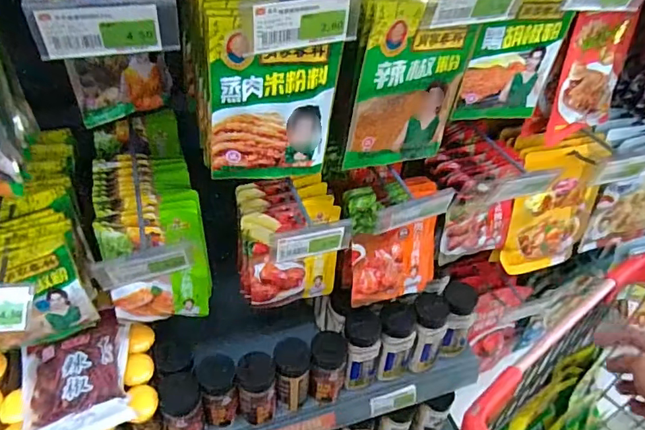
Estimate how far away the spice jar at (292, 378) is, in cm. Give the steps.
Opposite edges: (291, 336), (295, 410)
Physical size ≈ 11.3 cm
Size in pixels = sqrt((295 - 291)^2 + (410 - 336)^2) = 74 px
Focal length ≈ 480 px
Distance = focal length * physical size / size in pixels = 480 * 11.3 / 74 = 73.3 cm
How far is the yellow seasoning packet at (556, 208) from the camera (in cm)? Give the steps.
Opposite edges: (567, 146), (537, 270)
Physical size ≈ 21.0 cm
Size in pixels = sqrt((567 - 537)^2 + (270 - 146)^2) = 128 px
Distance = focal length * physical size / size in pixels = 480 * 21.0 / 128 = 78.8 cm
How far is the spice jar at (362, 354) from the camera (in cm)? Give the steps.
Opposite edges: (362, 308), (362, 388)
Physical size ≈ 12.3 cm
Size in pixels = 388 - 308 = 80 px
Distance = focal length * physical size / size in pixels = 480 * 12.3 / 80 = 73.8 cm
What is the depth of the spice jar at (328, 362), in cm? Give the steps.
Opposite edges: (328, 331), (327, 402)
Physical size ≈ 11.1 cm
Size in pixels = sqrt((328 - 327)^2 + (402 - 331)^2) = 71 px
Distance = focal length * physical size / size in pixels = 480 * 11.1 / 71 = 75.0 cm
